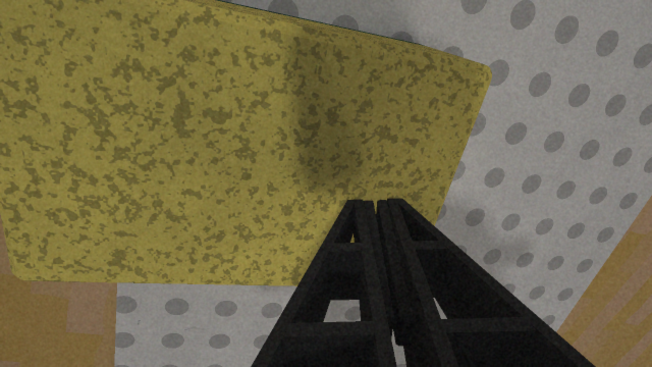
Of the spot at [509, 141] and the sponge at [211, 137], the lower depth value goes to the sponge at [211, 137].
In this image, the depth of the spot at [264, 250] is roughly 9 centimeters.
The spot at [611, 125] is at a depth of 15 centimeters.
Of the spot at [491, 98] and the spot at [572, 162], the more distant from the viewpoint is the spot at [572, 162].
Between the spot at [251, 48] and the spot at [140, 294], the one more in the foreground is the spot at [251, 48].
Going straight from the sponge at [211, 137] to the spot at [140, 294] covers 9 centimeters.
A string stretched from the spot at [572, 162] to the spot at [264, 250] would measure 13 centimeters.
